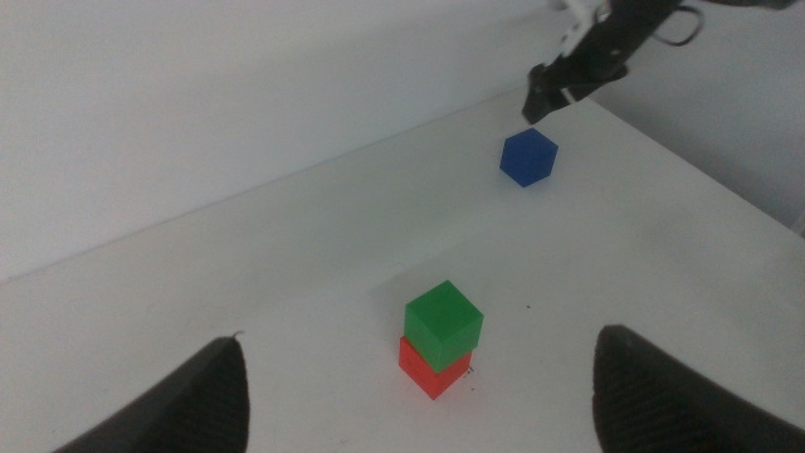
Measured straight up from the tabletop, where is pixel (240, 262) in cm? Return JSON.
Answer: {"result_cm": 0.0}
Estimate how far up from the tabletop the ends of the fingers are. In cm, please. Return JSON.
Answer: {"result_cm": 40.7}
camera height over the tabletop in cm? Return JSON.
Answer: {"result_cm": 51.4}
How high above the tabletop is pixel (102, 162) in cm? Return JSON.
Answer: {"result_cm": 11.5}
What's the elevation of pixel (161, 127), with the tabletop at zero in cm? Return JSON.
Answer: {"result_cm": 13.0}
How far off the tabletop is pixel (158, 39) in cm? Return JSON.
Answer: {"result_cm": 22.7}
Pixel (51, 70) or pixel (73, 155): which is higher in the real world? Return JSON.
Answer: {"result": "pixel (51, 70)"}
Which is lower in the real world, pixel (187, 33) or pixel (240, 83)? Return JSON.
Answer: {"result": "pixel (240, 83)"}
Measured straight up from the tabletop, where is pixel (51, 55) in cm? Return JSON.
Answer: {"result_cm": 24.3}
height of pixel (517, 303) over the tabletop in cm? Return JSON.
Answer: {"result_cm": 0.0}
